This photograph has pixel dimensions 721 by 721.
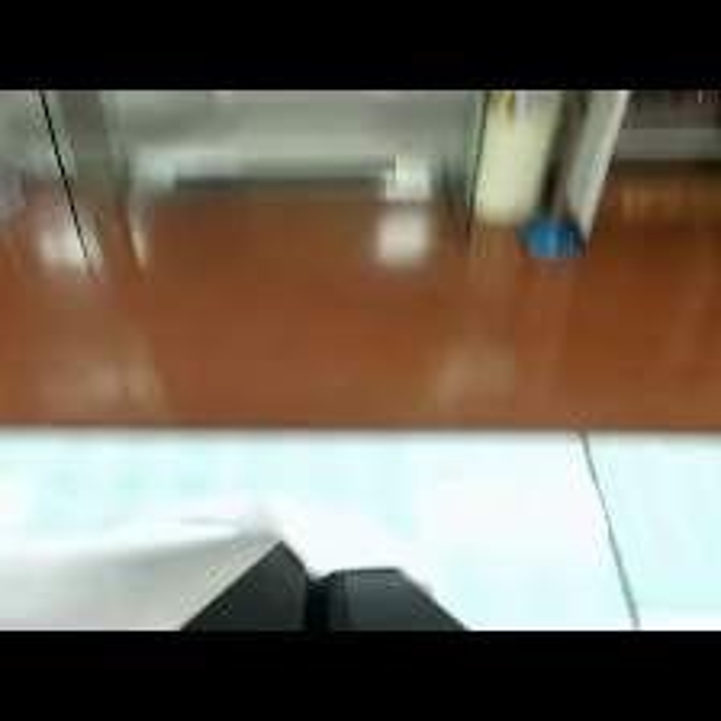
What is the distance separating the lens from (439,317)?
1.096 meters

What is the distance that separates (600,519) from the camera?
0.841 metres

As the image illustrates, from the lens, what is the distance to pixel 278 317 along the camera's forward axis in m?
1.102

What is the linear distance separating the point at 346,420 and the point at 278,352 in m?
0.162

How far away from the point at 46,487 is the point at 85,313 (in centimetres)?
33.1

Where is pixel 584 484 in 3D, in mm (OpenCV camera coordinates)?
(323, 99, 879)

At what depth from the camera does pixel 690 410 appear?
3.103 feet

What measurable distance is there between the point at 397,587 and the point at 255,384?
0.847m

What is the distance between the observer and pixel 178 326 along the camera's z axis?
108.9cm

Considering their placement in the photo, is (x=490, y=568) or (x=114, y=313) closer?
(x=490, y=568)

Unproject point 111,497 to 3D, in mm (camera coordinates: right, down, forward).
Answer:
(-239, 114, 875)

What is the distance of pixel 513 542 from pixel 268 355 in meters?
0.419

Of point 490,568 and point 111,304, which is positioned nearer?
point 490,568

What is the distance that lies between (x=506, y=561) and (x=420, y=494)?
0.127 meters

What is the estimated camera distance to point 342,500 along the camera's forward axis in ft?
2.847

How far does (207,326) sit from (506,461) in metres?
0.471

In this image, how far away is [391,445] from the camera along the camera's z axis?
0.928m

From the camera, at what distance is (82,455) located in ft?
3.032

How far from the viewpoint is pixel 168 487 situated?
0.886m

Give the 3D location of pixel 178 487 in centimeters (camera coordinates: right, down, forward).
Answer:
(-16.1, 10.4, 88.5)
